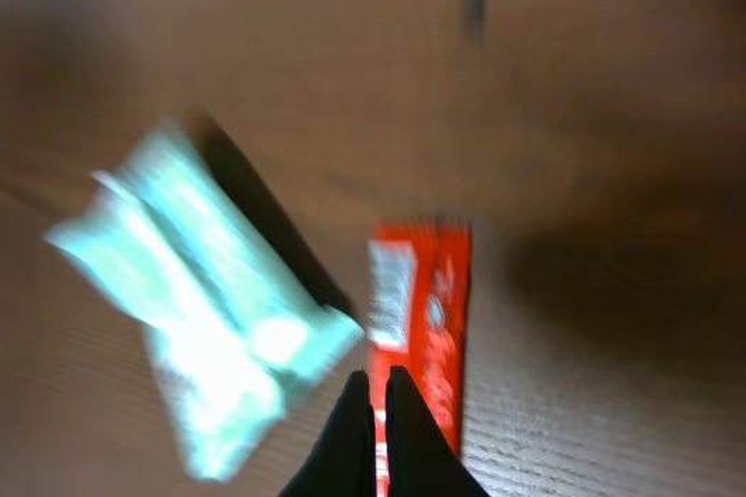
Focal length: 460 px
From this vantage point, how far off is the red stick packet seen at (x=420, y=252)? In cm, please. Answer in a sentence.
The red stick packet seen at (x=420, y=252) has a depth from the camera of 16.5 centimeters.
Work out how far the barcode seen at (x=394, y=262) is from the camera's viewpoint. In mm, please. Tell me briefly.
The barcode seen at (x=394, y=262) sits 169 millimeters from the camera.
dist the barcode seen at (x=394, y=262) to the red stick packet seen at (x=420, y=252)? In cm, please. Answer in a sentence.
A straight line from the barcode seen at (x=394, y=262) to the red stick packet seen at (x=420, y=252) would be 1.0 centimeters long.
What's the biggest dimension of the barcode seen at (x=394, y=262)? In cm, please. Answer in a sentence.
The overall length of the barcode seen at (x=394, y=262) works out to 3.8 centimeters.
